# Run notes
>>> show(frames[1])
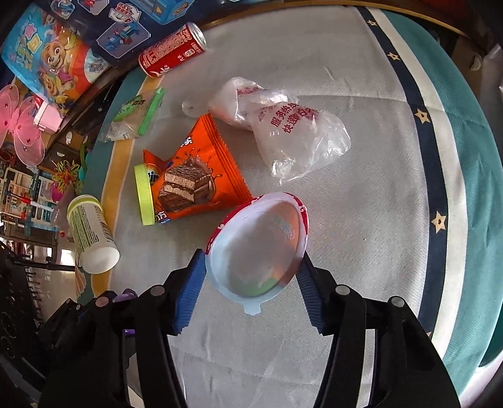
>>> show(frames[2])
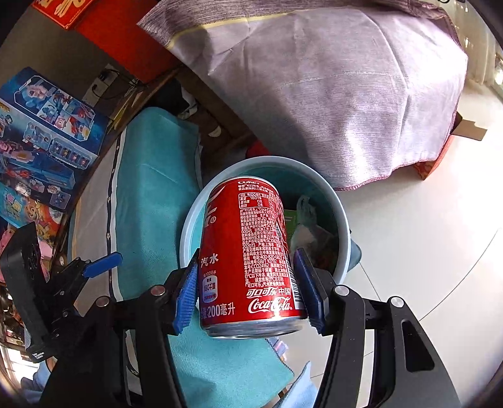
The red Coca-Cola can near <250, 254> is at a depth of 8.9 cm.
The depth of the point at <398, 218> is 49.3 cm.
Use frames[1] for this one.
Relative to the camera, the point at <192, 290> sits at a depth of 8.6 cm.
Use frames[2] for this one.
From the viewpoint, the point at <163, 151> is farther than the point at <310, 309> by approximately 33.0 cm.
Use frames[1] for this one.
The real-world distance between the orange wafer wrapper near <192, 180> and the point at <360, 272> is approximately 13.2 cm.
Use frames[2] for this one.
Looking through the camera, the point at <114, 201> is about 34.1 cm away.
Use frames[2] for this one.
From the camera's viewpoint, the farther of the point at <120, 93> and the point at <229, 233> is the point at <120, 93>.
